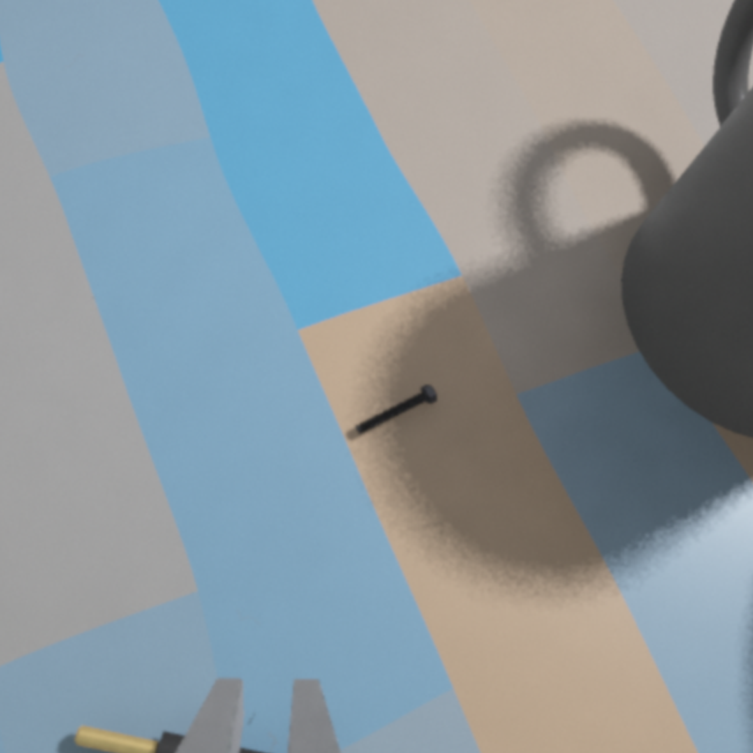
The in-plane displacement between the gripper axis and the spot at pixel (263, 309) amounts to 1.3 centimetres to the left and 1.0 centimetres up.
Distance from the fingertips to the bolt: 12.4 centimetres.
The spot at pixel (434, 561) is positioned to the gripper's right.
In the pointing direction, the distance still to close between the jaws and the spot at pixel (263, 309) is 13.9 centimetres.
